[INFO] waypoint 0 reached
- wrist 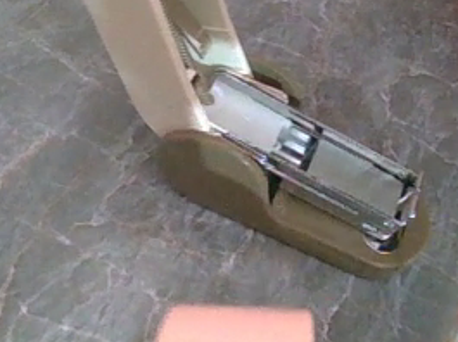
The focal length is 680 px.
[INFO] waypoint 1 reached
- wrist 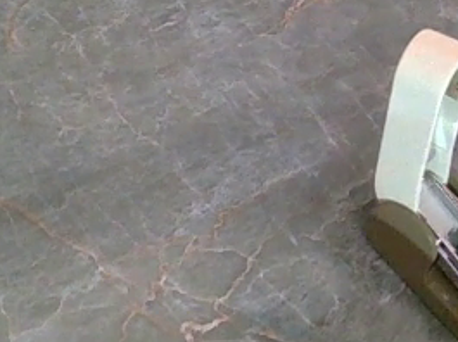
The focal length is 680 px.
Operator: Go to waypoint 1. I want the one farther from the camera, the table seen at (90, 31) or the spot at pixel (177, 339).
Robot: the table seen at (90, 31)
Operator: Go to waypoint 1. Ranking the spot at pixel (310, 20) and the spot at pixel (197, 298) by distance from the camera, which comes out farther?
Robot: the spot at pixel (310, 20)
